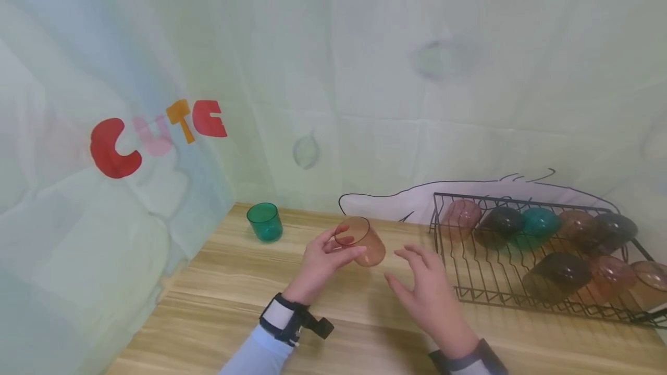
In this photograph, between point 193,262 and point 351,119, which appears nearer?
point 351,119

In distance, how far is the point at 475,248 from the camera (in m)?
0.60

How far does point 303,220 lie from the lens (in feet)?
2.50

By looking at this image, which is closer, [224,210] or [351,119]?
[351,119]

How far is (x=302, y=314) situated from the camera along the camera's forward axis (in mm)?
391

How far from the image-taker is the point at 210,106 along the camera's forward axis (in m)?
0.55

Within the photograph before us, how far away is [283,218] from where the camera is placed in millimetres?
760

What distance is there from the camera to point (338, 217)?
738mm

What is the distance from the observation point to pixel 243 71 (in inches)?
19.05

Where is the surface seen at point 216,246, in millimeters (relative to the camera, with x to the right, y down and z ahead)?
(-321, 164, 644)

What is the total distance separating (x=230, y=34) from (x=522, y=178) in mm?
668

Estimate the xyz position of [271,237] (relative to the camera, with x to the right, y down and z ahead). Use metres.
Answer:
(-0.184, 0.141, 0.651)

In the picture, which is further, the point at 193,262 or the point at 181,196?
the point at 193,262

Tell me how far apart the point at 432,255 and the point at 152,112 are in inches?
21.96

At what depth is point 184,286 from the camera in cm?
56.1

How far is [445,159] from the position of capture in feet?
1.82

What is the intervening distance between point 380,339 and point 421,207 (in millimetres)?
348

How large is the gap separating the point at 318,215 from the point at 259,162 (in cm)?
23.5

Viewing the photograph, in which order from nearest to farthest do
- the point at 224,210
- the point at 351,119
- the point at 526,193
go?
the point at 351,119, the point at 526,193, the point at 224,210

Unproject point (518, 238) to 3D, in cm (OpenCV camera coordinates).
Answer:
(41.4, 13.4, 60.4)

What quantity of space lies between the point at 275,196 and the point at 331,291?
32.3 centimetres

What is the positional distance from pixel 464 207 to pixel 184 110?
2.197ft

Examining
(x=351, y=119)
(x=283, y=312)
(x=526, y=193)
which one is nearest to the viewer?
(x=283, y=312)
